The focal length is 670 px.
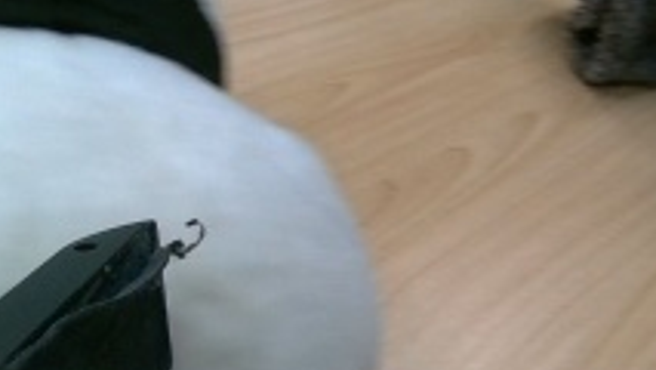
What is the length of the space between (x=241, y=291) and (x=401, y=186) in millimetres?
158

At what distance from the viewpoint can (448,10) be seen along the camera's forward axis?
0.379 metres

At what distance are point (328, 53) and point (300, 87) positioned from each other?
0.107 ft

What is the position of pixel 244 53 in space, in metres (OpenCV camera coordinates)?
(-0.038, -0.061, 0.329)

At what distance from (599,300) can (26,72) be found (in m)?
0.202

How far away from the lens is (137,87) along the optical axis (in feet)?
0.453

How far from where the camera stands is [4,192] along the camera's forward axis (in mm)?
116

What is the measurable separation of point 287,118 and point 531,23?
0.169 meters

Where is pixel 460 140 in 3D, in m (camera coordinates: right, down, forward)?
(0.060, -0.020, 0.300)

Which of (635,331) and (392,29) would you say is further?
(392,29)

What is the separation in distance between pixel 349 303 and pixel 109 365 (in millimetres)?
70

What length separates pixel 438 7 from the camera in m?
0.380

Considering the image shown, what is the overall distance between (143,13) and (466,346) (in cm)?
14.3

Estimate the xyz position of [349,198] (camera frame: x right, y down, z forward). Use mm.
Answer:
(9, 6, 266)

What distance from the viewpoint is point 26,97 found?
0.127m

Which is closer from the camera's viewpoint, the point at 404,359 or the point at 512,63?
the point at 404,359

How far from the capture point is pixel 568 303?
0.238m

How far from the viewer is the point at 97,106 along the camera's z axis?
13.1 centimetres

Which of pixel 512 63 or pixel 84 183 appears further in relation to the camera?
pixel 512 63

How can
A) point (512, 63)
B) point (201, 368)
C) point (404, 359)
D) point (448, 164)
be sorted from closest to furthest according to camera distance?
1. point (201, 368)
2. point (404, 359)
3. point (448, 164)
4. point (512, 63)

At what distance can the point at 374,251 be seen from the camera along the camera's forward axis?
24.8 cm

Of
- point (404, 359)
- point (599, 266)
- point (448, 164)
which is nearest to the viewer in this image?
point (404, 359)

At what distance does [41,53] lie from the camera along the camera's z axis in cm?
13.6
